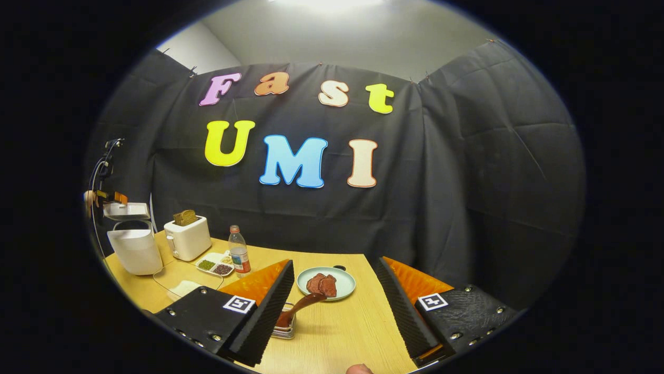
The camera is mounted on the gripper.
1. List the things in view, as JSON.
["gripper jaws", "wooden table", "toaster", "bread", "bottle", "plate", "slices of reddish-brown food", "divided dish", "brown utensil", "white container", "colourful letters", "black cloth"]
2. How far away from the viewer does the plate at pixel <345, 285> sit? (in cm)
Maybe 48.1 cm.
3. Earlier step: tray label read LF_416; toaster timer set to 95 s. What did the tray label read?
The tray label read LF_416.
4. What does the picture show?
A fisheye view past two gripper jaws shows a wooden table with food and kitchen items, in front of a black cloth with colourful letters on it.
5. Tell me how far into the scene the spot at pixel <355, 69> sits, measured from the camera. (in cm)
Close to 100.1 cm.
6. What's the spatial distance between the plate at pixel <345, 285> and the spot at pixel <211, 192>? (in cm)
I get 94.3 cm.
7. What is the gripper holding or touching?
It seems to be a brown utensil handle.
